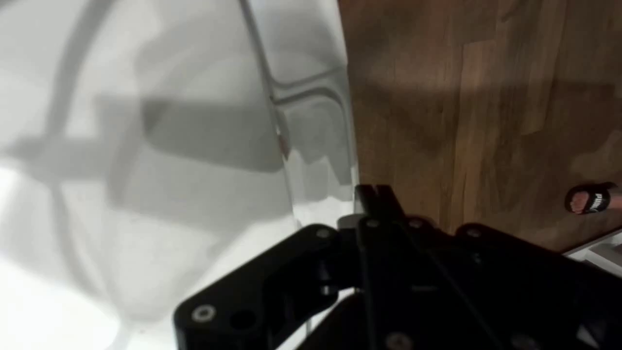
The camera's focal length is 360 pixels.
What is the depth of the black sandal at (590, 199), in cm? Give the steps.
True size ≈ 10.6 cm
Edges: (589, 184), (592, 213)
Size in pixels = sqrt((592 - 589)^2 + (213 - 184)^2) = 29 px
Distance from the camera = focal length * true size / size in pixels = 360 * 10.6 / 29 = 131.6 cm
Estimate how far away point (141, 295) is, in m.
0.154
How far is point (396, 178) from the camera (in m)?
0.971
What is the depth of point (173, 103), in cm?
13.0
